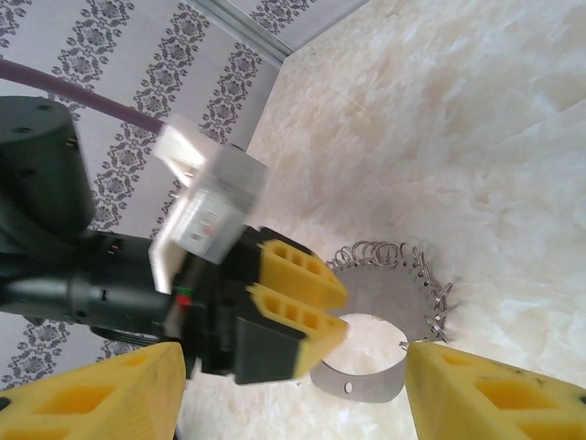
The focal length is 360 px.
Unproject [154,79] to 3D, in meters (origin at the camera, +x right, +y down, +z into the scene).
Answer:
(-0.279, -0.289, 0.717)

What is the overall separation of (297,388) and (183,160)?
0.265m

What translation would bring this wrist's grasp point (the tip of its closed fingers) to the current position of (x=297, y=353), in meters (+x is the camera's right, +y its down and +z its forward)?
(0.001, 0.031, 0.092)

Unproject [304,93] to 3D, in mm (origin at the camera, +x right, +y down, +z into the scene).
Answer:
(19, -225, 624)

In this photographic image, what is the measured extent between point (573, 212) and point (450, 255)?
8.1cm

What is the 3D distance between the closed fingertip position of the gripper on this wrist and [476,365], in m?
0.042

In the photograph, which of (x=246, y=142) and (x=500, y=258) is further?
(x=246, y=142)

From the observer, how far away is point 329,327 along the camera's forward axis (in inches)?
7.73

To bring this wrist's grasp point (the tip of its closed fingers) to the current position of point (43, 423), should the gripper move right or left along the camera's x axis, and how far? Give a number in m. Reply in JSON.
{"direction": "left", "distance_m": 0.041}

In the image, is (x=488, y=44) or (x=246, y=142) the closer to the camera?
(x=488, y=44)

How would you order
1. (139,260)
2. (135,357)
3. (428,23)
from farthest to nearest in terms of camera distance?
(428,23), (139,260), (135,357)

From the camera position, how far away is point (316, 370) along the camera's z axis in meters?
0.335

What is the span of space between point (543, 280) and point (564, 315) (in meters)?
0.022

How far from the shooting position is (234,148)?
0.169 metres

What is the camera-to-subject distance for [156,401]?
0.077 meters

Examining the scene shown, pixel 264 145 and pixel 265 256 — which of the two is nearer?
pixel 265 256

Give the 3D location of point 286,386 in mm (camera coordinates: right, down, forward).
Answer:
(-7, 164, 363)

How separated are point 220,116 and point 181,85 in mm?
99

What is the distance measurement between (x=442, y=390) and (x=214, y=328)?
0.136 m

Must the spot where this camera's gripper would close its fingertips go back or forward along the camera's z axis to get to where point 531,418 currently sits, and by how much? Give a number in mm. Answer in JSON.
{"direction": "back", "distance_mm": 35}

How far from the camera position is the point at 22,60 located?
61.2 centimetres

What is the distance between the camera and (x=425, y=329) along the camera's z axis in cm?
26.0

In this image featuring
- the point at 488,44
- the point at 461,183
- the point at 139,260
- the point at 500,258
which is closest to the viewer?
the point at 139,260

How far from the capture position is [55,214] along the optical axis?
17.1 cm

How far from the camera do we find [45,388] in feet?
0.221

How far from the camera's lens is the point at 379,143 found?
15.41 inches

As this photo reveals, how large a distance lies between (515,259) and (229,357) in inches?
7.34
